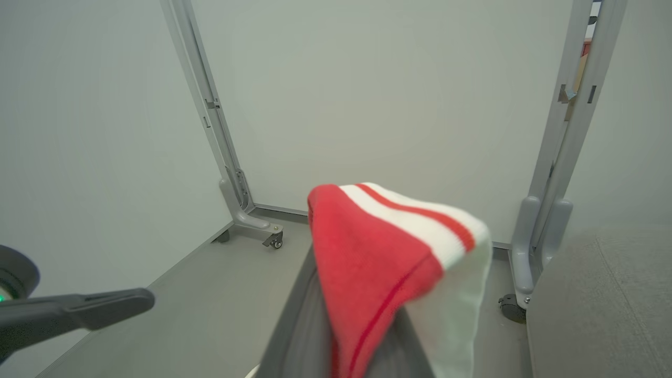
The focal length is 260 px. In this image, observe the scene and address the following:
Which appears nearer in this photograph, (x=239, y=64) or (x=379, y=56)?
(x=379, y=56)

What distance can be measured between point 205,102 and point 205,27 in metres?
0.224

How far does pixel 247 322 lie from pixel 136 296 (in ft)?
2.184

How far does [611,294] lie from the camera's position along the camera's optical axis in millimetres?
293

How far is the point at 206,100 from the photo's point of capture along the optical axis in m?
0.863

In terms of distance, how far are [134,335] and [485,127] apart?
1078mm

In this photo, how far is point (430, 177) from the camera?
2.366 ft

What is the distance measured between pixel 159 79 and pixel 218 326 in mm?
691

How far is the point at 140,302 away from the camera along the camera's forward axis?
0.395 ft

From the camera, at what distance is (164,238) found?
75.5 cm

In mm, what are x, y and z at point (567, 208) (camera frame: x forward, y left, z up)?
(600, -561, -50)

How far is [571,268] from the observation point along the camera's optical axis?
0.375 meters

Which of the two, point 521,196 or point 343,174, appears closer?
point 521,196

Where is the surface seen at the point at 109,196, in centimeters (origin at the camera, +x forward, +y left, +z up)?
(61.5, 55.0, -2.1)

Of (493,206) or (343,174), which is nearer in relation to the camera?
(493,206)

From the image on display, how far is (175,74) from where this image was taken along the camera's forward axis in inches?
28.44

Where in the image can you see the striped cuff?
(419,226)

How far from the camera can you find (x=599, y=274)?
323 millimetres
